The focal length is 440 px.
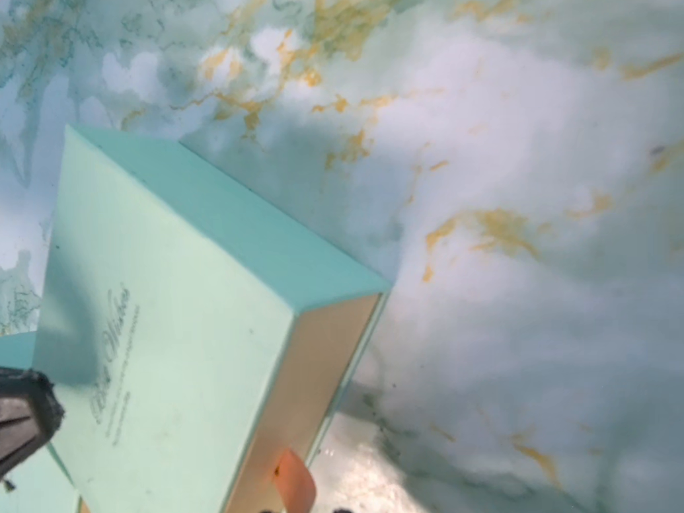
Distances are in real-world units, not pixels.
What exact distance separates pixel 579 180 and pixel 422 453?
0.061 metres

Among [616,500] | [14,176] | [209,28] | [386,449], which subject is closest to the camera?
[616,500]

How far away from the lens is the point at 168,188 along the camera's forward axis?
0.328 feet

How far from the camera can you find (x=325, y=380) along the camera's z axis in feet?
0.324

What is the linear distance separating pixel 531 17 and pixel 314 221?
5.9cm

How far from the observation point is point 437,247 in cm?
9.9

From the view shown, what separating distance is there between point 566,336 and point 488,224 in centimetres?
2.4

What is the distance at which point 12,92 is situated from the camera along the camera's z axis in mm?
212

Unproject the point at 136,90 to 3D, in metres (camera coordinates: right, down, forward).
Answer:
(-0.074, -0.055, 0.155)

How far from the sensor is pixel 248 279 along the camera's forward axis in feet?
0.258

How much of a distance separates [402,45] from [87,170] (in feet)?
0.264

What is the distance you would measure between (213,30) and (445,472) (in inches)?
5.09

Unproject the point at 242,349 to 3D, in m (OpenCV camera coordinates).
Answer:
(-0.019, 0.016, 0.080)

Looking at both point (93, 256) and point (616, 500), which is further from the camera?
point (93, 256)

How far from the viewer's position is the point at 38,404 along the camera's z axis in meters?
0.097

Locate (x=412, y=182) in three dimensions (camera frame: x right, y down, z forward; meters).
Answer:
(0.015, -0.015, 0.102)

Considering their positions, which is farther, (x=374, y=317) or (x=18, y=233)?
(x=18, y=233)

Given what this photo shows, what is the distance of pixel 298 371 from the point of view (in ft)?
0.277

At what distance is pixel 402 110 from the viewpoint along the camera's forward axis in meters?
0.103

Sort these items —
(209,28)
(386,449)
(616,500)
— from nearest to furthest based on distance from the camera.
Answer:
(616,500)
(386,449)
(209,28)

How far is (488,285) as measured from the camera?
9.4cm

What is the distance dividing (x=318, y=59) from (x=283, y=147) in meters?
0.022
